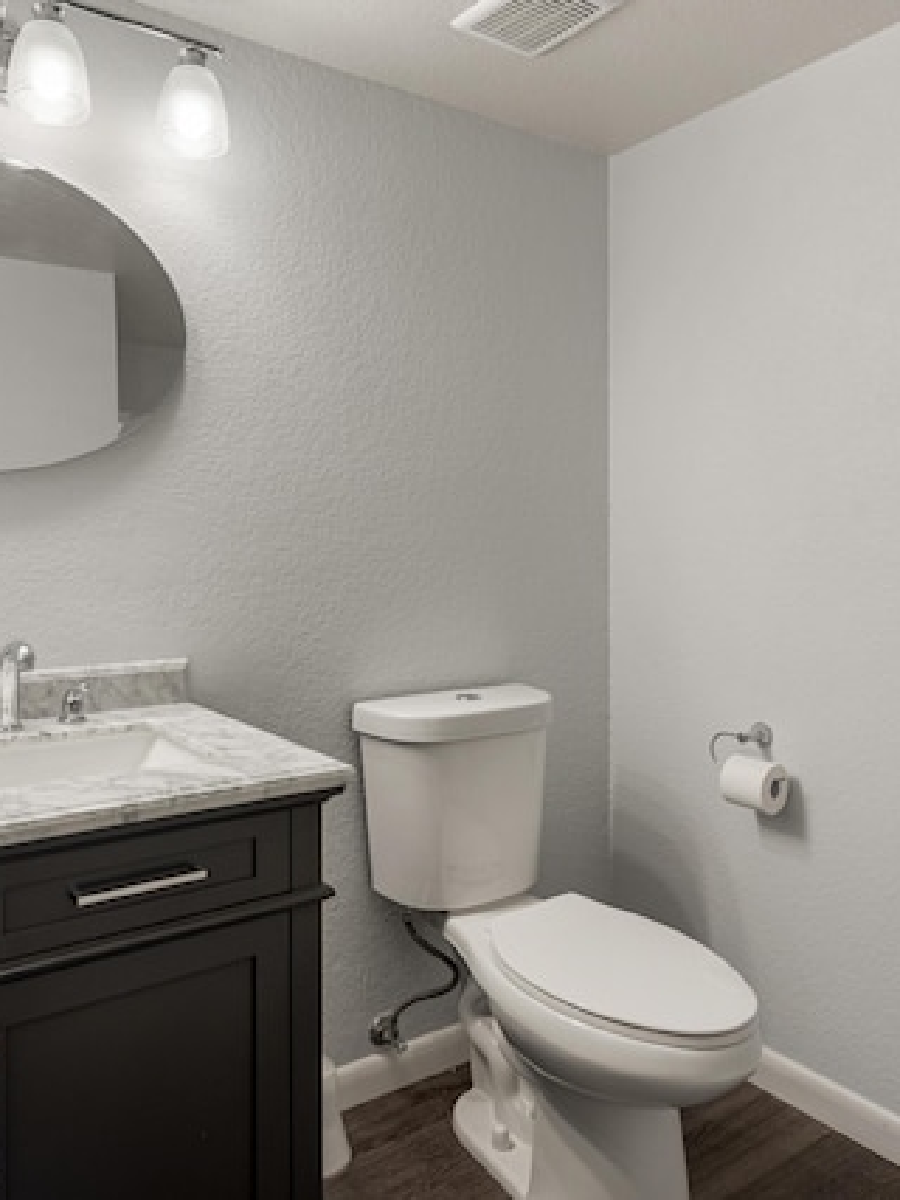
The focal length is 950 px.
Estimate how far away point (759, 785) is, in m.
1.944
